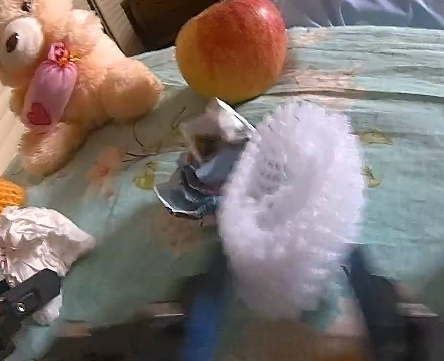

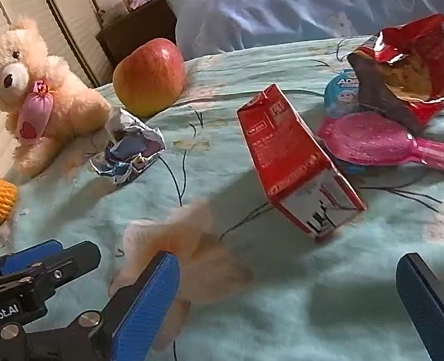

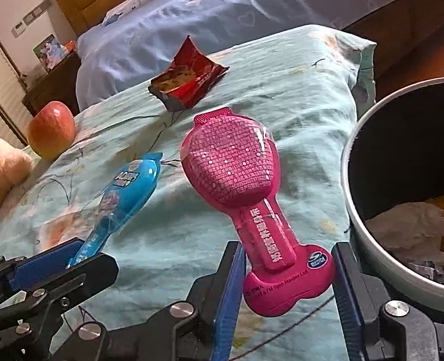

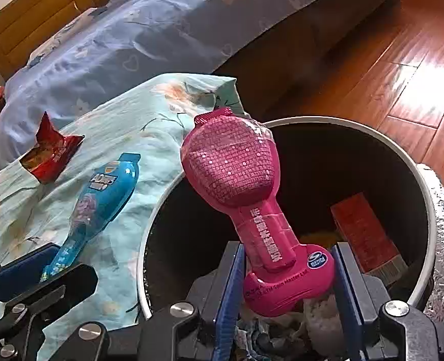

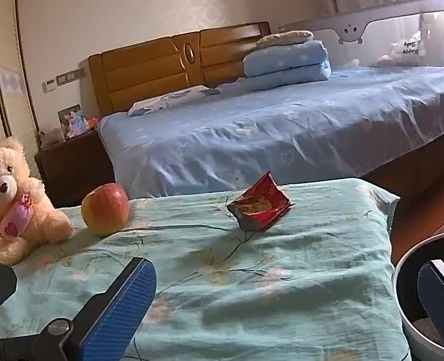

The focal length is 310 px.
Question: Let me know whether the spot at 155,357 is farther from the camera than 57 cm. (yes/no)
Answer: No.

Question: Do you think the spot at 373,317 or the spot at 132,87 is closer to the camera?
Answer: The spot at 373,317 is closer.

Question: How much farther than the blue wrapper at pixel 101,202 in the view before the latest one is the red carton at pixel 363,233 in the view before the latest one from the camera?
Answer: Approximately 6.7 cm.

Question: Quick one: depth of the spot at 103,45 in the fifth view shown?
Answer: Estimated at 240.4 cm.

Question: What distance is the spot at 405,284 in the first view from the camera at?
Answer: Depth: 10.8 cm.

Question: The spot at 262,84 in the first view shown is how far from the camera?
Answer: About 23.0 cm from the camera.

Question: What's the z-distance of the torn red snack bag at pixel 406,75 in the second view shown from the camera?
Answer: Close to 16.9 cm.

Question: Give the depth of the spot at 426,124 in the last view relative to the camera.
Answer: I'd say 99.7 cm.

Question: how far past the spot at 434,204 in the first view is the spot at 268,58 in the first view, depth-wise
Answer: The spot at 268,58 in the first view is 9.3 cm farther back.

